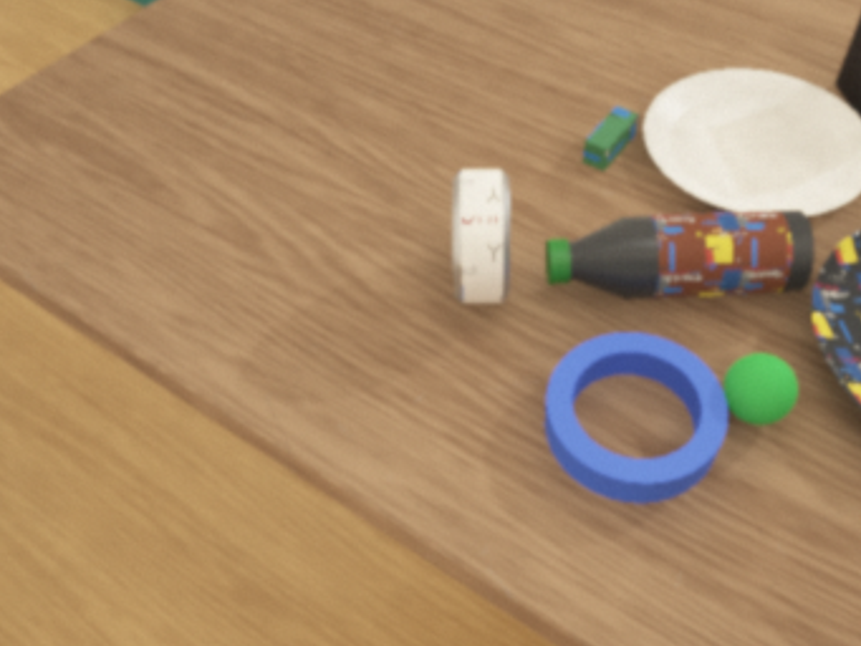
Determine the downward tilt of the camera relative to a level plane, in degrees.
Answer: 51
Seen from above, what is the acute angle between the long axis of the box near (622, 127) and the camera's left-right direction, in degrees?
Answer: 55
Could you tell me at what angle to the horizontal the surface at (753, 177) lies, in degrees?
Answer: 0
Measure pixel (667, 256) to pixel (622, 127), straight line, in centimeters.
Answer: 16.3
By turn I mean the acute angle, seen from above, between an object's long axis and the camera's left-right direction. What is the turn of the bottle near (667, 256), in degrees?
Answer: 1
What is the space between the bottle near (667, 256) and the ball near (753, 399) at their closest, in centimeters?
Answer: 5.7
